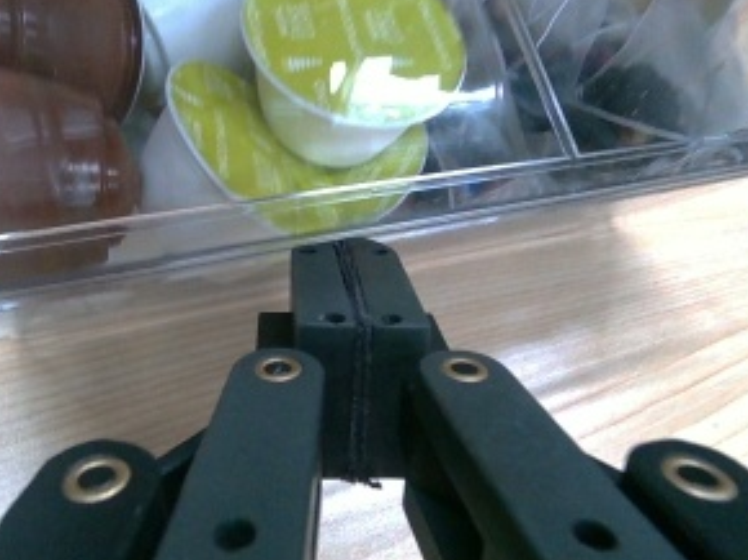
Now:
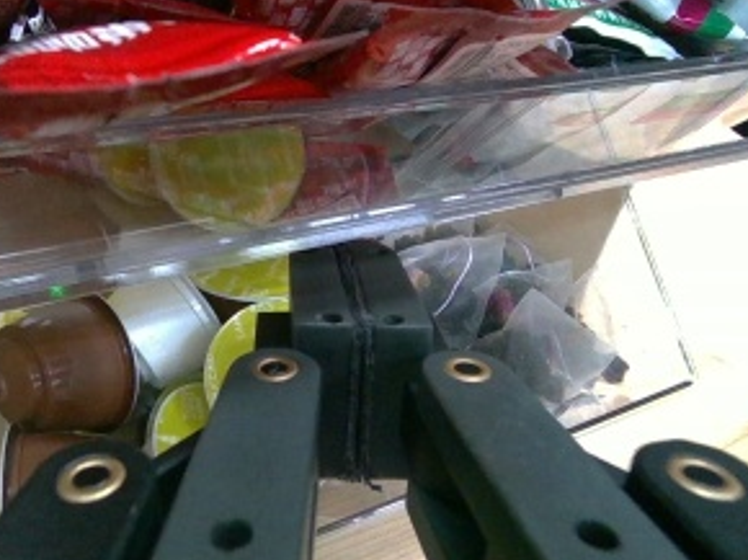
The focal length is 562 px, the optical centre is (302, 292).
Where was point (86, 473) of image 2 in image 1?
on the gripper
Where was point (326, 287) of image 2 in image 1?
on the gripper
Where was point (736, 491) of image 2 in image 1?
on the gripper
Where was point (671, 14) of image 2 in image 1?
out of view
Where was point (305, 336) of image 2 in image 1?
on the gripper
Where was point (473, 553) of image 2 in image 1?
on the gripper
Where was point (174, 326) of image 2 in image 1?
out of view
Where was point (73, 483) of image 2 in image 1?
on the gripper
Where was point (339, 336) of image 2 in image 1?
on the gripper
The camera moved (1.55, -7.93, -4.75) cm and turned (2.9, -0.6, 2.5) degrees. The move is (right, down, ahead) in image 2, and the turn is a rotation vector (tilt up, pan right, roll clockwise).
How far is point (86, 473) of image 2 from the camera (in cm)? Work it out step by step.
Same point in image 1: it moves with the camera, so can't triangulate
Estimated depth: about 6.1 cm
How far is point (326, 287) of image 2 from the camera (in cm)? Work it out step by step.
Same point in image 1: it moves with the camera, so can't triangulate
Estimated depth: about 10.1 cm
